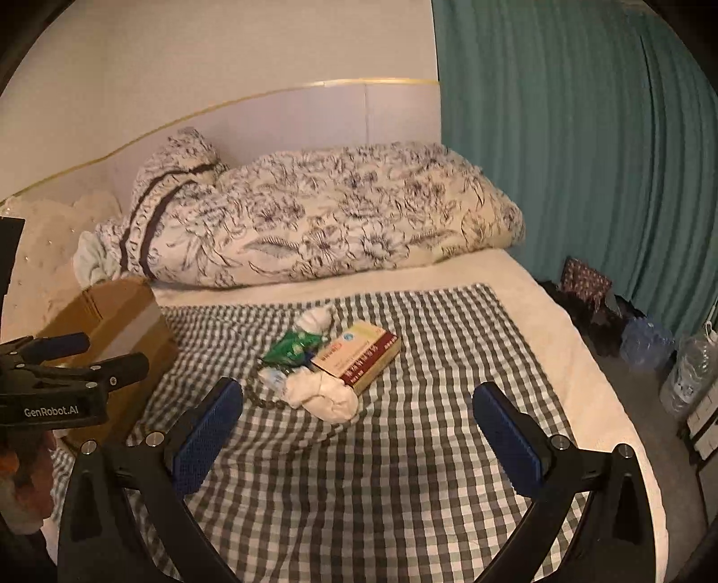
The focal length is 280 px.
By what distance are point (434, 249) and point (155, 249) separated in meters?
0.665

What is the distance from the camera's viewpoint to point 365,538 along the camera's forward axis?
18.0 centimetres

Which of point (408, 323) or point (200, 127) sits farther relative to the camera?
point (200, 127)

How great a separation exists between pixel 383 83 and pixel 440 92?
0.839ft

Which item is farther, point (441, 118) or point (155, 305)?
point (441, 118)

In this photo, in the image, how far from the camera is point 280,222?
0.572 m

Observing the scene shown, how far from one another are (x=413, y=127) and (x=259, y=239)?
93.0cm

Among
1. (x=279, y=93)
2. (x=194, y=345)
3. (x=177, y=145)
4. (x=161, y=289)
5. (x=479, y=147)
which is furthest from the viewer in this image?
(x=479, y=147)

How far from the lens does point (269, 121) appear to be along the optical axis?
104.6 centimetres

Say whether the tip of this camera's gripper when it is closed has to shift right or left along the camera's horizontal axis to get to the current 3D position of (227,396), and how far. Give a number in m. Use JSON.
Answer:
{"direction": "left", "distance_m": 0.052}

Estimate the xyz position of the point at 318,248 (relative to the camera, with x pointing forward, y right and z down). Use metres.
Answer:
(0.569, -0.083, -0.110)

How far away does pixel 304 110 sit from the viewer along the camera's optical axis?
3.353ft

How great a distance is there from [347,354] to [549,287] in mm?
1686

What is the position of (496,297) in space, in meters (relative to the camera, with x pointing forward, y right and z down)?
(0.462, 0.252, -0.007)

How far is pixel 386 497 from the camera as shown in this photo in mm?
218

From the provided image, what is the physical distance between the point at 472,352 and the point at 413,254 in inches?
11.64

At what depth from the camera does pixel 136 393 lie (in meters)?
0.287

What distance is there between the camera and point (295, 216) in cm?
58.6

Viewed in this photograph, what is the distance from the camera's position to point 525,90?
88.4cm

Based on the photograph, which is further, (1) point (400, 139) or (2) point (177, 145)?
(1) point (400, 139)

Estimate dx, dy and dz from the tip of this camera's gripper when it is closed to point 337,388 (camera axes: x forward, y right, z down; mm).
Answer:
(172, -25, 62)

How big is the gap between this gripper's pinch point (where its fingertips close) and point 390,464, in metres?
0.180

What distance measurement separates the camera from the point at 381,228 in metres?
0.581

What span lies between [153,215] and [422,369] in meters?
0.705

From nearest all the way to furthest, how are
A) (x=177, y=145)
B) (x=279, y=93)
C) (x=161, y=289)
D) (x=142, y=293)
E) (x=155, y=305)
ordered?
(x=142, y=293) → (x=155, y=305) → (x=161, y=289) → (x=177, y=145) → (x=279, y=93)

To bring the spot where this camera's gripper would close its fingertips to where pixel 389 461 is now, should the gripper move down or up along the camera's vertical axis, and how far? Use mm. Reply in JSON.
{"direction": "down", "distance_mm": 129}

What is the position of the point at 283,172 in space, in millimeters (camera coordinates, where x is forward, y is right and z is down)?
(703, -211, -362)
